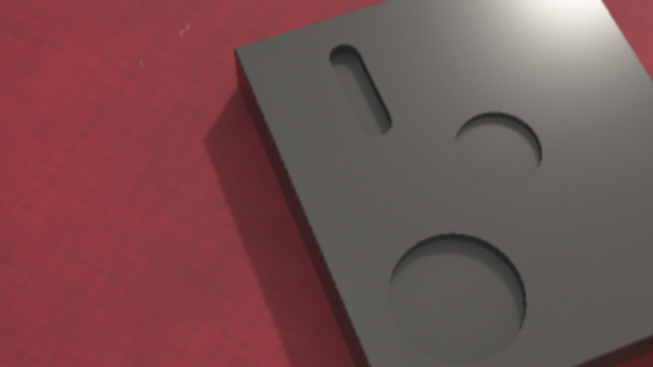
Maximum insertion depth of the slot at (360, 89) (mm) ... 6
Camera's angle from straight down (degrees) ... 27
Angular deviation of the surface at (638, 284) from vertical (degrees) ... 90
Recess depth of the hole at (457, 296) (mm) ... 5
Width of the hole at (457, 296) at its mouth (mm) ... 46
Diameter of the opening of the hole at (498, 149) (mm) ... 31
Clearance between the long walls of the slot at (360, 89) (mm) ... 12
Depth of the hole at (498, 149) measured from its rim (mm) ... 3
